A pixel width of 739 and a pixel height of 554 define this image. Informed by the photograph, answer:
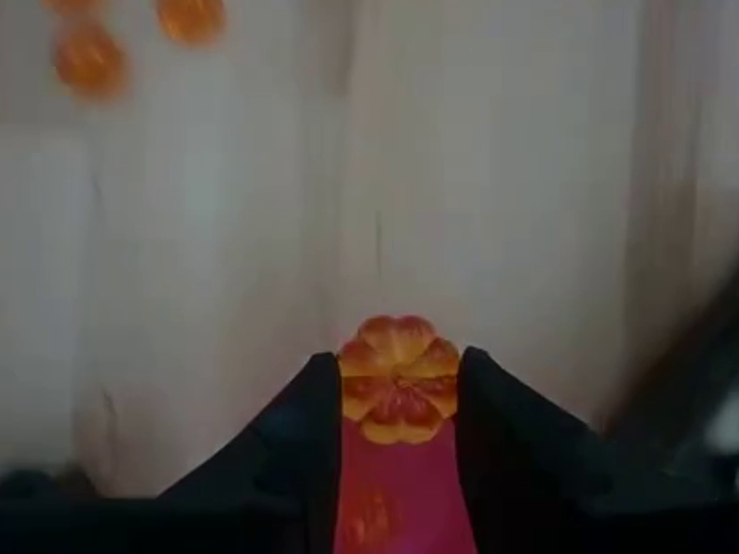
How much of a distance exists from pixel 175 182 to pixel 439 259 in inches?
3.93

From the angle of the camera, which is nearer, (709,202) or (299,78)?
(299,78)

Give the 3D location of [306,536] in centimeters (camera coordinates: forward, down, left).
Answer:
(6.5, 2.9, 0.7)

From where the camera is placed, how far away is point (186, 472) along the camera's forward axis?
0.21m

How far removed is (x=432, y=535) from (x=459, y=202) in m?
0.12

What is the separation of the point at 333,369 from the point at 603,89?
18.6 cm

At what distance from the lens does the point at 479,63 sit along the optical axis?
0.22 m

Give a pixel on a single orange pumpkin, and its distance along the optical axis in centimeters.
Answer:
(400, 380), 10.2 centimeters

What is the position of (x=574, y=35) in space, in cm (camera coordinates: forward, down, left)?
(22.8, -9.2, -7.8)

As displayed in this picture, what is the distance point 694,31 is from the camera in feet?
0.78

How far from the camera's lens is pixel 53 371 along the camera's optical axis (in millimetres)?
197

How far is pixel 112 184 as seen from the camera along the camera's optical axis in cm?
20.0

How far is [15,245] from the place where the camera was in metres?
0.19

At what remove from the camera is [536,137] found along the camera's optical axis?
227mm

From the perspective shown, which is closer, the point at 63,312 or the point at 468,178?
the point at 63,312

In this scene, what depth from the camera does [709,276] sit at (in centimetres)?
24.1

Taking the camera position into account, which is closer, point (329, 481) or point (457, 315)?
point (329, 481)

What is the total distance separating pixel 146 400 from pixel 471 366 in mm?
144
